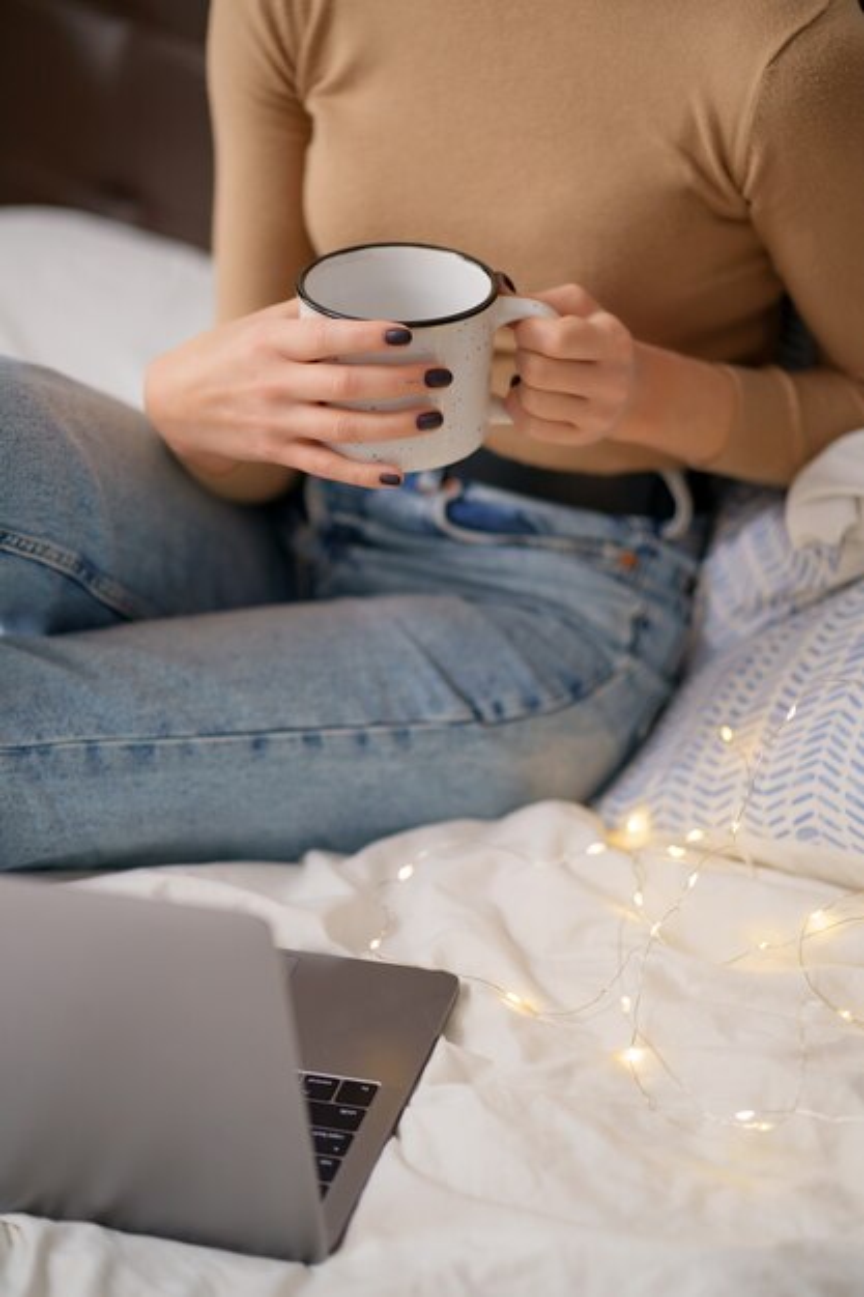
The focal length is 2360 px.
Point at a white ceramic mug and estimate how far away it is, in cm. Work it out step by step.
Position in the image: (438, 336)
Opposite edges: (376, 243), (475, 448)
Apparent size = sqrt((475 - 376)^2 + (448 - 243)^2) = 228 px
True size: about 10.3 cm
Depth = focal length * true size / apparent size = 2360 * 10.3 / 228 = 106.6 cm
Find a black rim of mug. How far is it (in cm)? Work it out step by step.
Position in the image: (398, 245)
Opposite edges: (297, 278), (498, 286)
Apparent size = sqrt((498 - 297)^2 + (286 - 278)^2) = 201 px
True size: about 8.9 cm
Depth = focal length * true size / apparent size = 2360 * 8.9 / 201 = 104.5 cm
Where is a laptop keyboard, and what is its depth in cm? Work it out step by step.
Position in the image: (334, 1117)
Opposite edges: (322, 1196), (340, 1076)
Apparent size = sqrt((340 - 322)^2 + (1196 - 1076)^2) = 121 px
True size: about 5.1 cm
Depth = focal length * true size / apparent size = 2360 * 5.1 / 121 = 99.5 cm
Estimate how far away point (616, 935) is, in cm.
108.7
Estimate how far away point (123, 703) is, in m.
1.13
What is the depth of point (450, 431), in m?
1.04
